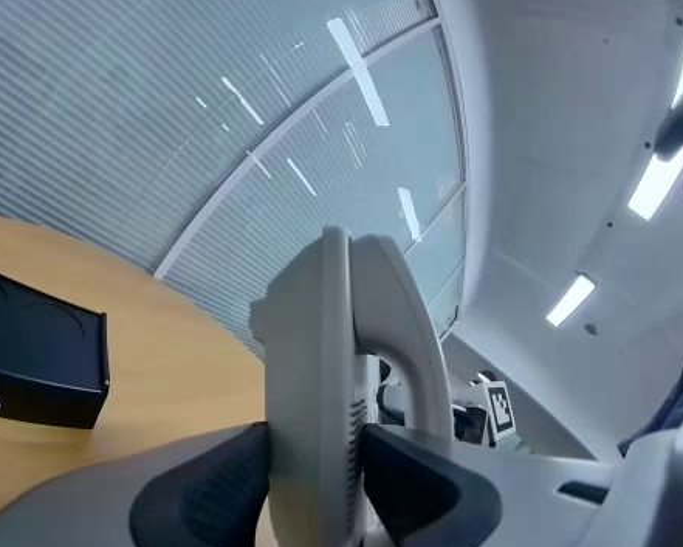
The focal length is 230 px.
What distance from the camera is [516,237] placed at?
264.1 cm

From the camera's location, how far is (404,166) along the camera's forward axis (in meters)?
1.178

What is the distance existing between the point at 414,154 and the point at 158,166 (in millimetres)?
1133

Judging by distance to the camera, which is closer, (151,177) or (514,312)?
(151,177)

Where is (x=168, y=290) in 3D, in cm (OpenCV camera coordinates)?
(-53.4, 3.6, 61.1)

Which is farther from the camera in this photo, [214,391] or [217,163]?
[217,163]

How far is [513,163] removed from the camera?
2109mm

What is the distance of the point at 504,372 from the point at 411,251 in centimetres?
346.3

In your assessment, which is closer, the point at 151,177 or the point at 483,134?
the point at 151,177

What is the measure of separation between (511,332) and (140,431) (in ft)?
14.945

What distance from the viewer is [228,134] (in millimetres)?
614

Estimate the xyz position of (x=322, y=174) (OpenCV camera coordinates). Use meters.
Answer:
(-0.067, -0.387, 0.895)

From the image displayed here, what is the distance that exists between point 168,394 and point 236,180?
637 millimetres

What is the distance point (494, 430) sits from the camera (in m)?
0.196

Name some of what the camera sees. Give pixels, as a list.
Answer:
- telephone (327, 386)

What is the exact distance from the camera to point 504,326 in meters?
3.514

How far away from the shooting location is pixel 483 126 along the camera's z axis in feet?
4.907

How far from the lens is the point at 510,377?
3329mm
